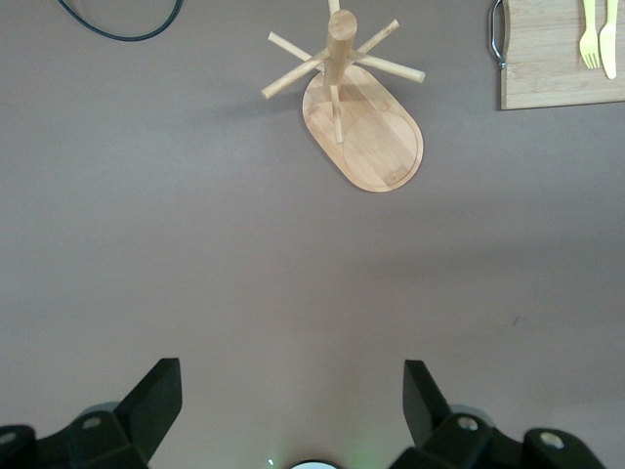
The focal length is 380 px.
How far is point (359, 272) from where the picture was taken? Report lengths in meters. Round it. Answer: 0.65 meters
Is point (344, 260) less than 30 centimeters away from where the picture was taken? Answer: No
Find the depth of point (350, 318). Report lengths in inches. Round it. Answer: 26 inches
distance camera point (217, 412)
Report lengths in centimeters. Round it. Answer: 69 centimeters
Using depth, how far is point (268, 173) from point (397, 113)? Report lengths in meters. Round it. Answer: 0.23 meters
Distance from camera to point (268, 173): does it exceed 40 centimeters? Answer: Yes
